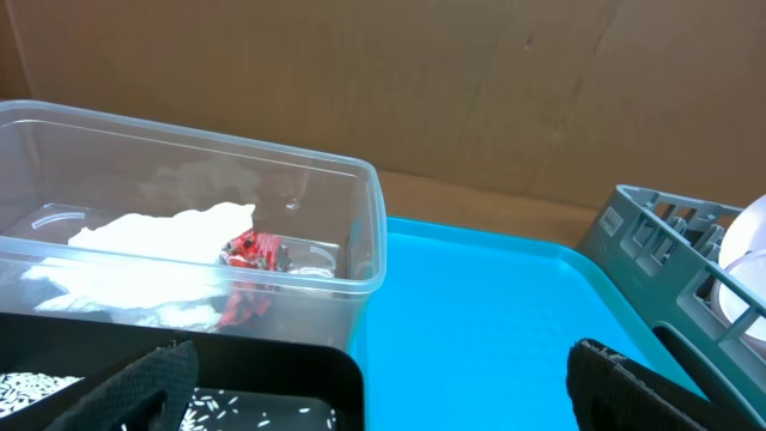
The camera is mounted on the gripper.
How far should you strafe to line up with the teal tray near x=491, y=299? Don't use digits. right: eleven centimetres
From the tips of the fingers, how far forward along the approach axis is the teal tray near x=491, y=299? Don't use digits. twenty-five centimetres
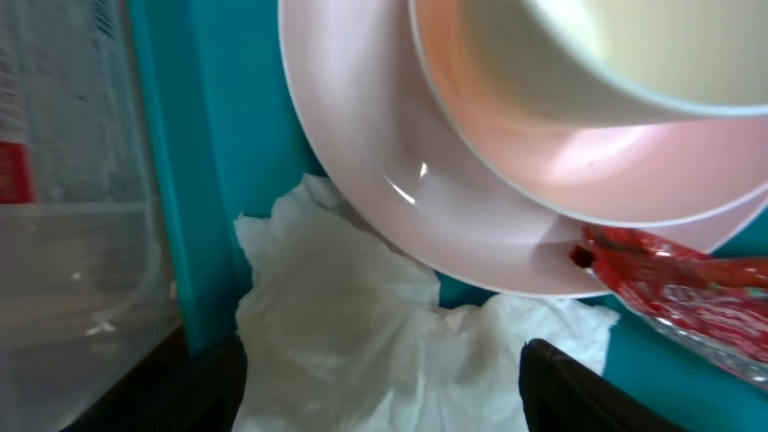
How far should you strafe to line up with the teal tray near x=233, y=154? Don't use digits. left: six centimetres
From the tips of the fingers, how far forward along the approach axis is the teal tray near x=233, y=154? Don't use digits. seven centimetres
